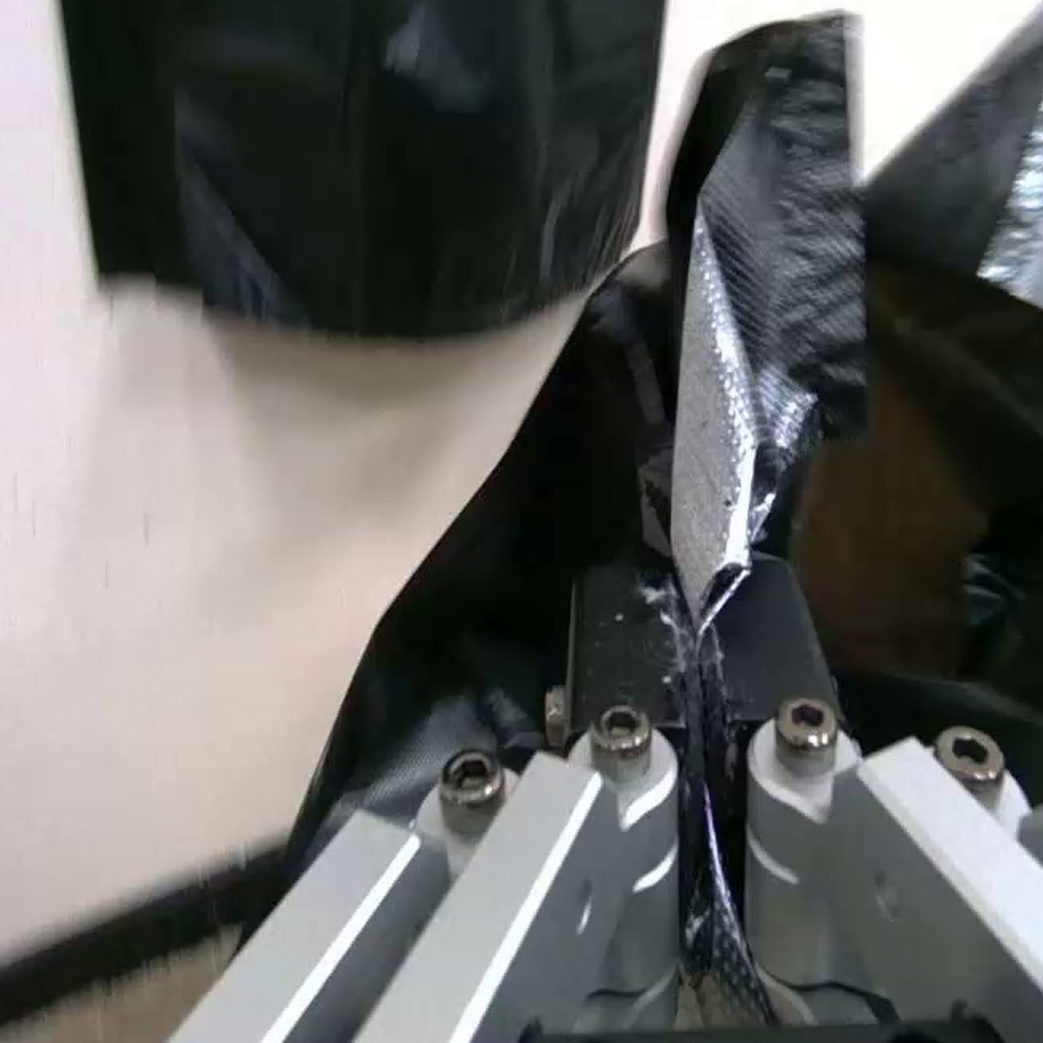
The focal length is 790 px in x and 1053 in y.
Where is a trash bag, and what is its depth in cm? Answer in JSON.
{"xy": [366, 112], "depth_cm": 34.7}
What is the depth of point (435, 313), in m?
0.41
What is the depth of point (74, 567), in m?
0.45
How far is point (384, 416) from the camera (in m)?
0.50
